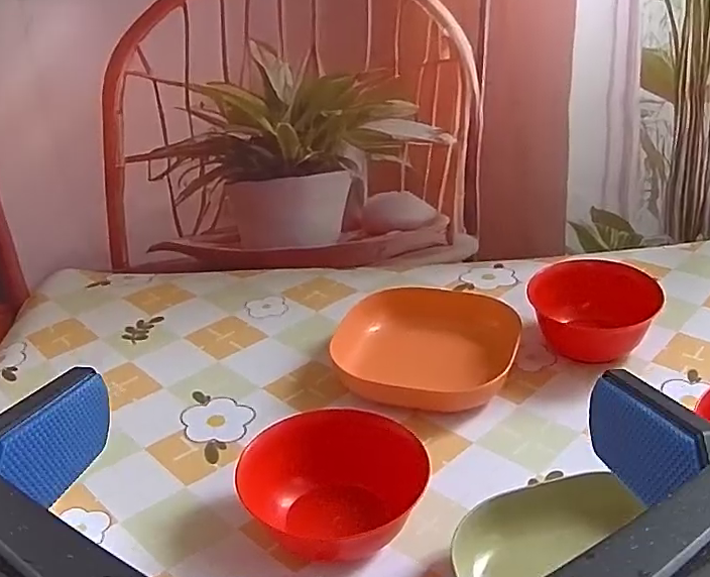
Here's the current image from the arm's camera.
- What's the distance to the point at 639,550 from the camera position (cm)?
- Roughly 7.0 centimetres from the viewpoint.
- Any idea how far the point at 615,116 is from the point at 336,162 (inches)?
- 13.4 inches or so.
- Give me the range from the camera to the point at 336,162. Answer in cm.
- 83.3 centimetres, roughly.
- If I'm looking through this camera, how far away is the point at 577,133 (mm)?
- It's about 855 millimetres away.
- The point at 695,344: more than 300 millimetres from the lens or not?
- Yes
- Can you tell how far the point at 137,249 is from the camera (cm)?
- It's about 84.5 centimetres away.
